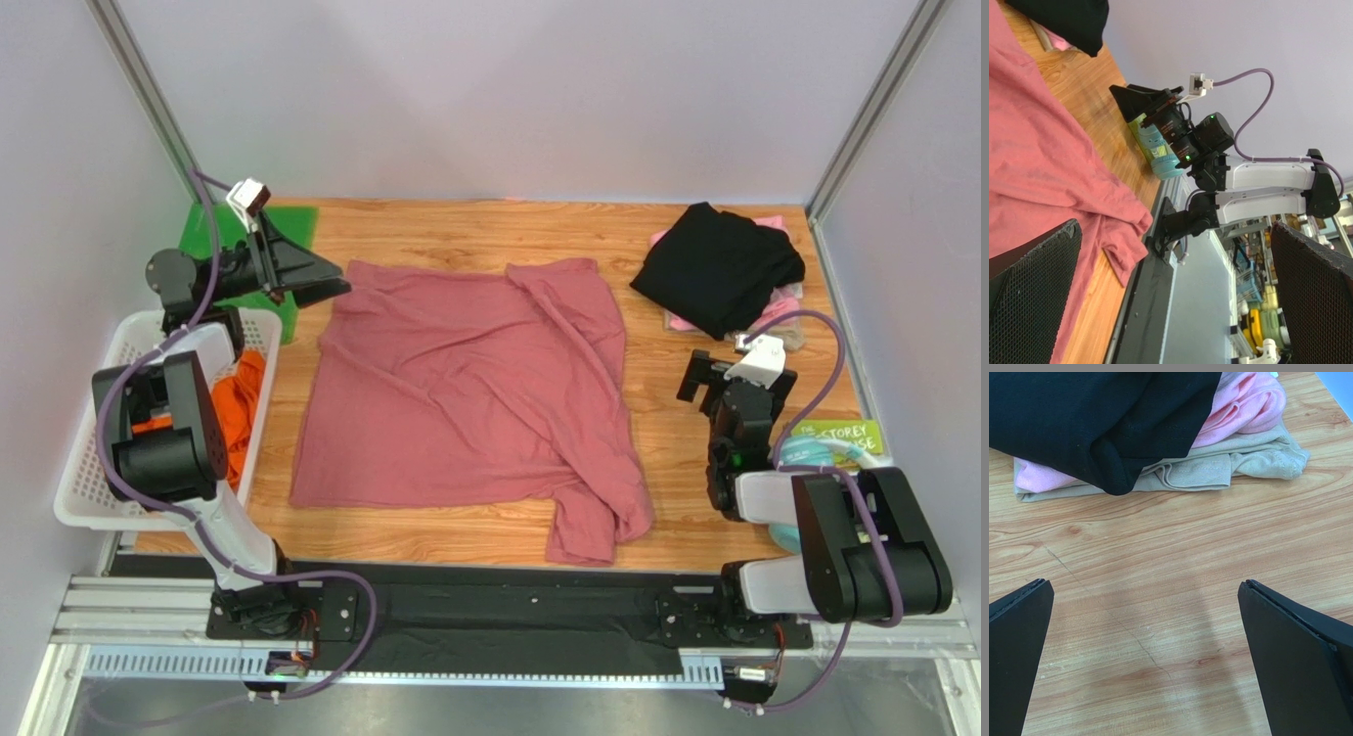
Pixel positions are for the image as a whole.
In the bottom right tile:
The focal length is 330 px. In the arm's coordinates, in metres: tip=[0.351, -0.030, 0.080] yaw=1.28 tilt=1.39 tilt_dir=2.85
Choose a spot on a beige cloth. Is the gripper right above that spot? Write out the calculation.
Beige cloth: pixel (1220, 466)
Where the gripper would land: (1145, 630)
Offset right in the image: about 0.056 m
Offset up in the image: about 0.117 m
Image right, in the arm's axes = (cos(yaw), sin(yaw)) = (cos(1.28), sin(1.28)) = (0.287, 0.958)
Image up, in the arm's axes = (-sin(yaw), cos(yaw)) = (-0.958, 0.287)
Move = offset right * image right + offset up * image up = 0.056 * (0.287, 0.958) + 0.117 * (-0.958, 0.287) = (-0.096, 0.087) m
Target = tip + move = (0.351, -0.030) + (-0.096, 0.087) = (0.255, 0.057) m
Distance to move = sqrt((-0.096)^2 + 0.087^2) = 0.130 m
Lined up (within 0.02 m)? 0.130 >= 0.02, so no
